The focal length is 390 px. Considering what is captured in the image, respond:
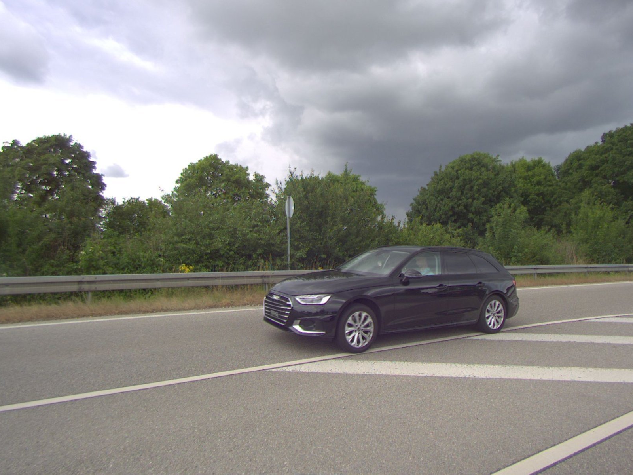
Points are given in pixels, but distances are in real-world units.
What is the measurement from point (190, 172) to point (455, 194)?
22.8m

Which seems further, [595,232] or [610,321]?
[595,232]

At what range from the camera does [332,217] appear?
13256 mm

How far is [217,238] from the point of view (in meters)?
11.2

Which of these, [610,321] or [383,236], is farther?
[383,236]

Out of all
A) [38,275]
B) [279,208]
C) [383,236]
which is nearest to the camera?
[38,275]

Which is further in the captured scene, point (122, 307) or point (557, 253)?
point (557, 253)

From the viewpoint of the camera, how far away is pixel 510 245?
18425 mm

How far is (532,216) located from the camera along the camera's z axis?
40517 millimetres

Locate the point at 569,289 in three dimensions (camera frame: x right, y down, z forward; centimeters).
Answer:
(829, 163, 1290)

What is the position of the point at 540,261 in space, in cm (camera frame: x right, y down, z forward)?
(1098, 111, 1927)

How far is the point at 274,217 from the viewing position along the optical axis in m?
13.0

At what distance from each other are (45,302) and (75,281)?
63.1 inches

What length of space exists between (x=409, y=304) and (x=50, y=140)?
29623 mm

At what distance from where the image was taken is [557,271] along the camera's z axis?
1754cm

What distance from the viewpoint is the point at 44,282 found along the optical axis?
7516 mm

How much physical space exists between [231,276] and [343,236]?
4696 millimetres

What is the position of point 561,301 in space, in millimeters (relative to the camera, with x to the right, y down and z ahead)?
(6383, 1592, 10236)

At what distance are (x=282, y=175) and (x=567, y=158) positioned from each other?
38581 millimetres

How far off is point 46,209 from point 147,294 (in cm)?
394

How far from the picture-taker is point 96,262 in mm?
9258

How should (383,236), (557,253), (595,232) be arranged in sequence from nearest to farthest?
(383,236)
(557,253)
(595,232)

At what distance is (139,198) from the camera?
2944cm
